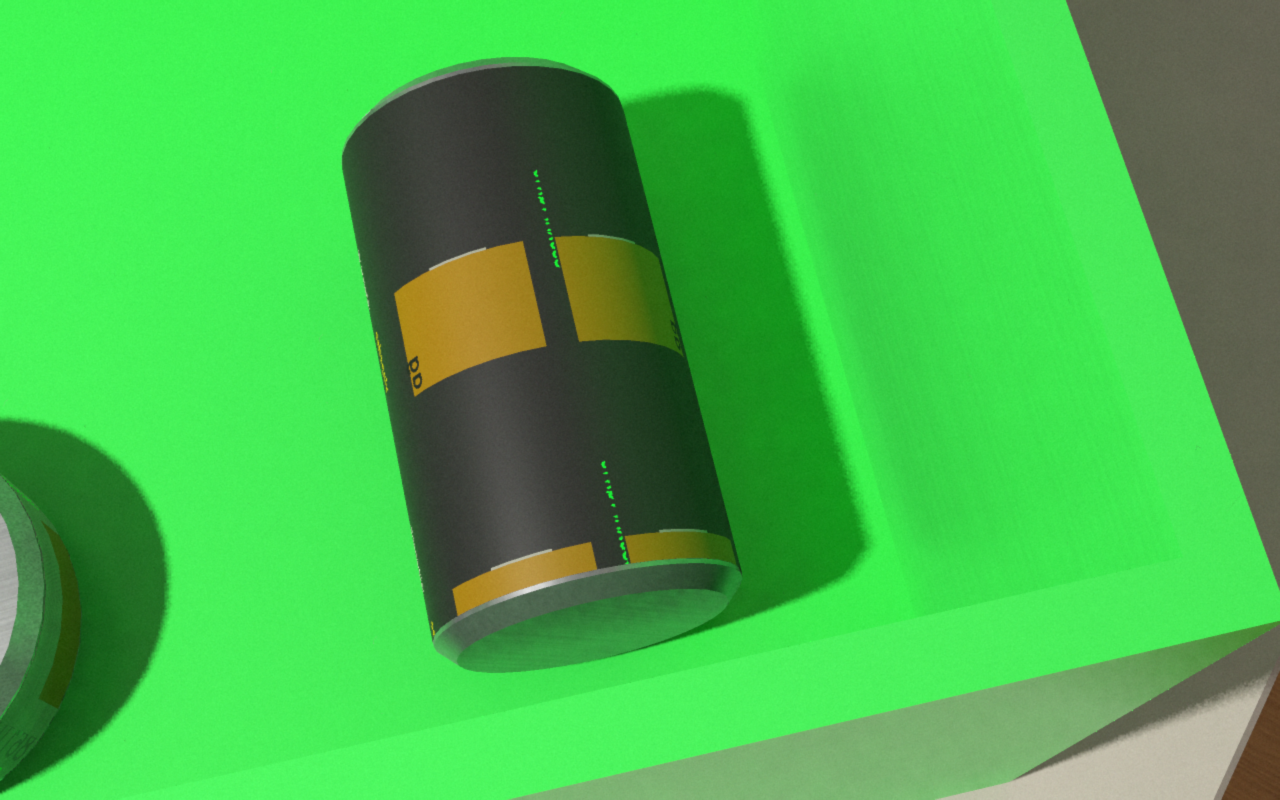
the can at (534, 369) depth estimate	34.0 centimeters
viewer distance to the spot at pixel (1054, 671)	21.9 centimeters
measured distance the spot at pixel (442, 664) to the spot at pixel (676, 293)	10.6 centimeters
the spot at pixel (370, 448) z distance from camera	40.4 centimeters
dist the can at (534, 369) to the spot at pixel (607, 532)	3.7 centimeters
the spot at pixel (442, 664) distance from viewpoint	38.7 centimeters
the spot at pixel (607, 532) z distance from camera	33.0 centimeters
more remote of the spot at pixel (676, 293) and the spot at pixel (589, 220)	the spot at pixel (676, 293)
